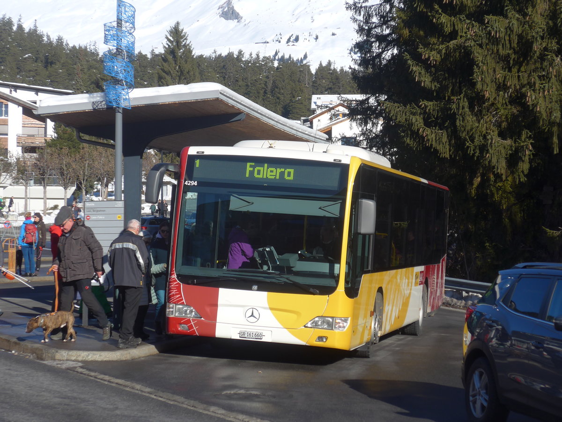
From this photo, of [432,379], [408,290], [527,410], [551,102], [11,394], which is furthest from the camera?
[551,102]

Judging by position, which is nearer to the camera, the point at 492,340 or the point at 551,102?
the point at 492,340

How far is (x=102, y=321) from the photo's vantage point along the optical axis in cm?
1008

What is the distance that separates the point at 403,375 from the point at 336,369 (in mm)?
927

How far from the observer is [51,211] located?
64625 millimetres

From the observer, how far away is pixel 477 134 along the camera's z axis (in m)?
18.4

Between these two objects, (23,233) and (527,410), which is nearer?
(527,410)

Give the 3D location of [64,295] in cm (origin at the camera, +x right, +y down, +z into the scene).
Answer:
(-321, 125, 1015)

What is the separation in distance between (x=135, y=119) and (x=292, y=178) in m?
7.30

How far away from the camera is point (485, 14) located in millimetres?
19109

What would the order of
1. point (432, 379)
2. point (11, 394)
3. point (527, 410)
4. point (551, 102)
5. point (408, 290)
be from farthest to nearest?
1. point (551, 102)
2. point (408, 290)
3. point (432, 379)
4. point (11, 394)
5. point (527, 410)

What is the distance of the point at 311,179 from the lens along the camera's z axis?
911 cm

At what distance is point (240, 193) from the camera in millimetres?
9156

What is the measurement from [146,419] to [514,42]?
15283 mm

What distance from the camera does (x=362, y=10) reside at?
84.9 feet

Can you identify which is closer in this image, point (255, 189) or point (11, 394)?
point (11, 394)

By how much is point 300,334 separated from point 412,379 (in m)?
1.52

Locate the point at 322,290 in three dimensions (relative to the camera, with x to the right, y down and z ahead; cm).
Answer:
(53, 102, 871)

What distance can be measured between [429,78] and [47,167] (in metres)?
51.6

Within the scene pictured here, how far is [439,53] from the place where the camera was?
1848 cm

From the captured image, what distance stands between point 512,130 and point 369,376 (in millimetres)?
12057

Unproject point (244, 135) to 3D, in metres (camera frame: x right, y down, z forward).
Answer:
(-0.91, -1.89, 17.11)

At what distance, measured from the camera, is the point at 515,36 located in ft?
58.8
